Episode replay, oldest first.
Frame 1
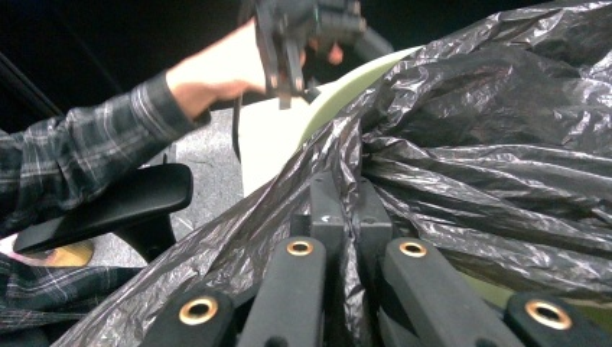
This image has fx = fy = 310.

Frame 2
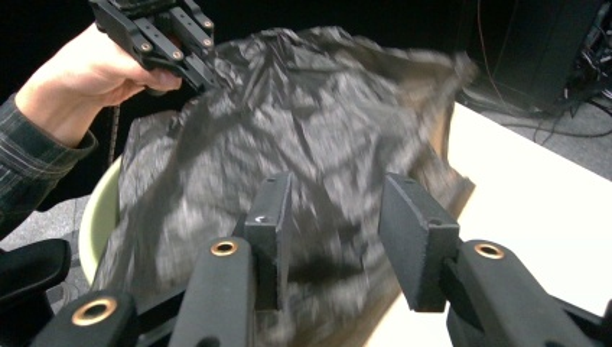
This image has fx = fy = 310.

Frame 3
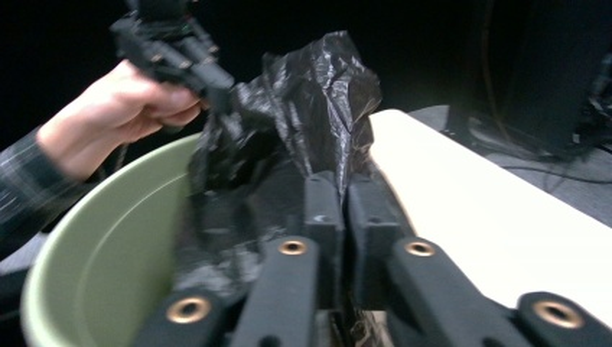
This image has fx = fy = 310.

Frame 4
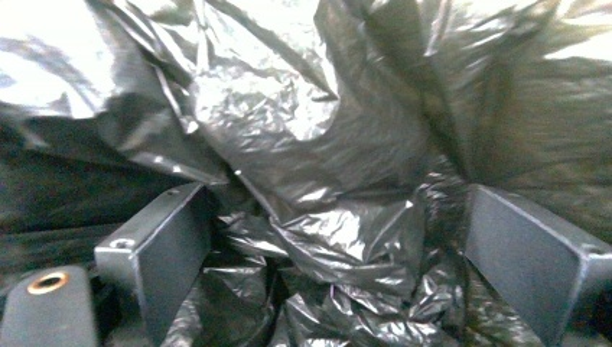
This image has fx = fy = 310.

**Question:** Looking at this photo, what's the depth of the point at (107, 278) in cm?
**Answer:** Roughly 6.3 centimeters from the viewpoint.

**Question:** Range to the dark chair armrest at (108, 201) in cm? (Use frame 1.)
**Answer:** 45.4 centimeters, roughly.

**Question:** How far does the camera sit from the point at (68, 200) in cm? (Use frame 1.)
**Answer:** About 40.0 centimeters from the camera.

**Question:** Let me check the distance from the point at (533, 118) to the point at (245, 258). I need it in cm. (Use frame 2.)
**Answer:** They're about 185.4 centimeters apart.

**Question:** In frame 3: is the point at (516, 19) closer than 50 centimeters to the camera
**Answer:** Nope.

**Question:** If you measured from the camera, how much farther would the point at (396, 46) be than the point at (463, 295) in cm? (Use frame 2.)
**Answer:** About 138.3 centimeters further away.

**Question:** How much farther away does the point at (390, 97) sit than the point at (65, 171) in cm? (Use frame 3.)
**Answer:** About 115.5 centimeters.

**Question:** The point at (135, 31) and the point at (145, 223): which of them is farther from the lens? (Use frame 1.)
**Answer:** The point at (135, 31) is deeper.

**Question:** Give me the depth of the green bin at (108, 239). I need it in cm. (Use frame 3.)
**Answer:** 24.1 centimeters, roughly.

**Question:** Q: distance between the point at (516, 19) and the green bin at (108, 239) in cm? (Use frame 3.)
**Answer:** About 156.6 centimeters, straight-line.

